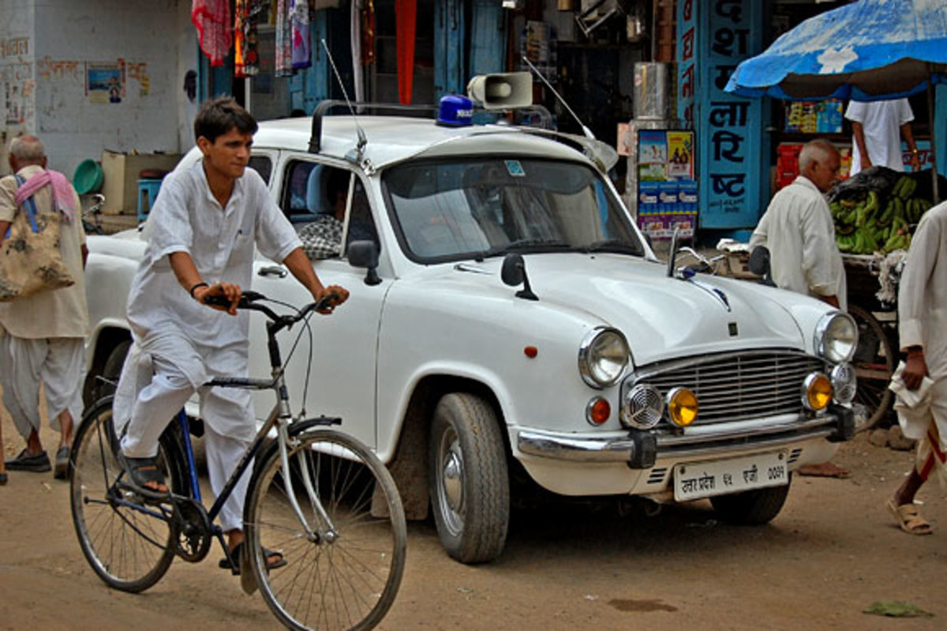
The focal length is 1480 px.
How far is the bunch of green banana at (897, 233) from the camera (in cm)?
901.6
